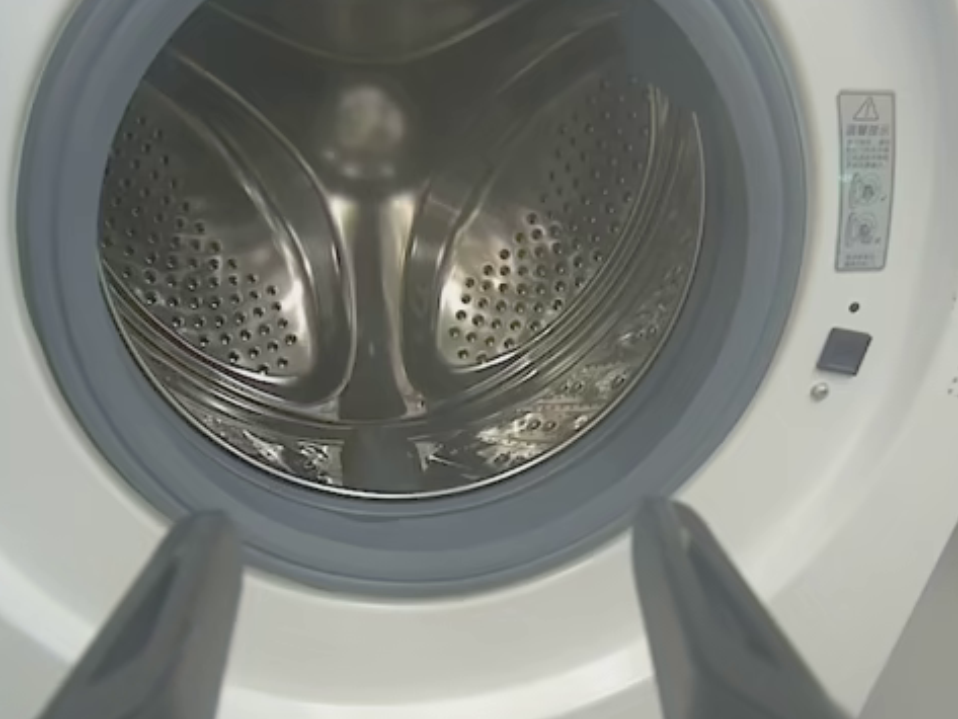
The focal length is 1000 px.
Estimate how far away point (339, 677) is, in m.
0.495
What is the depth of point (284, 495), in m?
0.482
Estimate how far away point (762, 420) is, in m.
0.471
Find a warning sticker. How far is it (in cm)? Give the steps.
Position in the image: (863, 102)
Edge pixels: (863, 270), (867, 92)
Span in the image = sqrt((867 - 863)^2 + (270 - 92)^2) = 178 px
Actual span: about 7.8 cm
Distance from the camera = focal length * actual span / span in the image = 1000 * 7.8 / 178 = 43.8 cm
